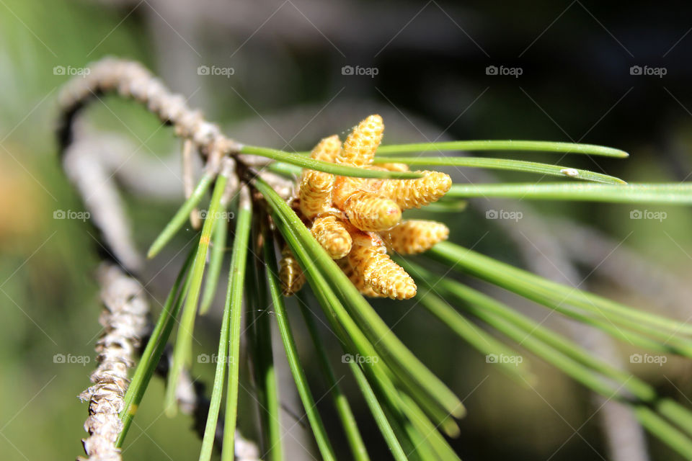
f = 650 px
Q: What's the minimum gripper opening that fits around the yellow cone cluster at (x=366, y=215)?
A: 2.6 cm.
Q: What is the longest dimension of the pine bud at (x=414, y=189)?
A: 1.2 cm.
Q: will need to grip the pine bud at (x=414, y=189), how wide is it
A: 0.5 cm.
